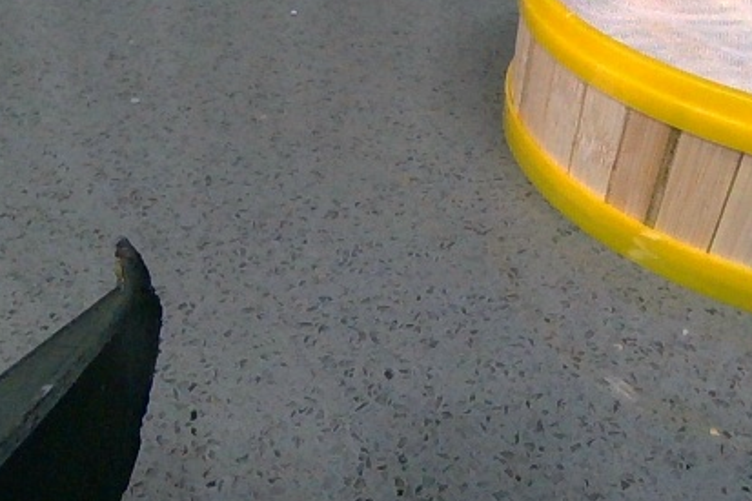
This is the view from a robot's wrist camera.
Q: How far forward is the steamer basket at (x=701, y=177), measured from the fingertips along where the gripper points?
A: approx. 101 millimeters
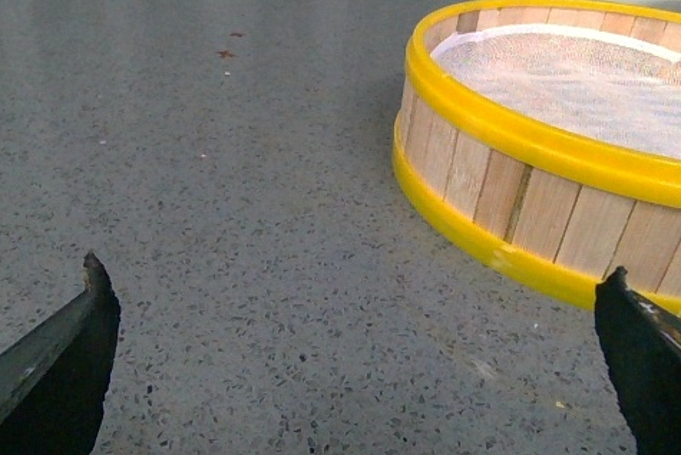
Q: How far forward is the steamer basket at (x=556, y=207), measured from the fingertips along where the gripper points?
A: approx. 99 millimeters
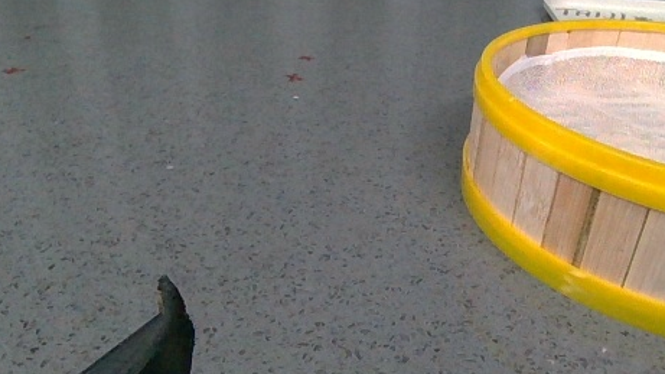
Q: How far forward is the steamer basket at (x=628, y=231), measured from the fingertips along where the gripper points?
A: approx. 99 millimeters
